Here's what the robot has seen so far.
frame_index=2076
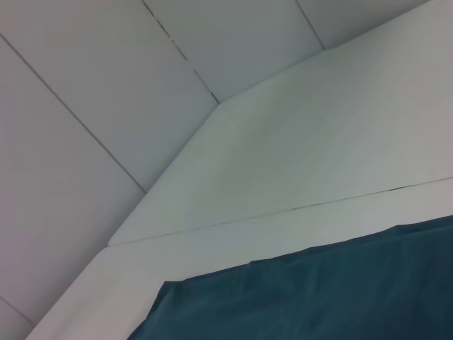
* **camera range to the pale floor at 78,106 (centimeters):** 104
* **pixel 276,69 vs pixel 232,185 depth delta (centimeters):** 41
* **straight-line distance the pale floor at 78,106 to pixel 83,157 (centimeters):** 12
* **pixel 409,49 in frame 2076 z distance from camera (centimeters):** 77
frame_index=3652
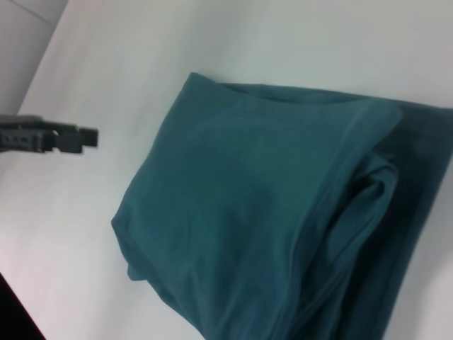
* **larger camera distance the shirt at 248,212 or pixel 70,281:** pixel 70,281
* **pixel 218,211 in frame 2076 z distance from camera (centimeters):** 74
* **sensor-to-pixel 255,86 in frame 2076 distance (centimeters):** 126
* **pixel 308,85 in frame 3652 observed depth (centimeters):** 37
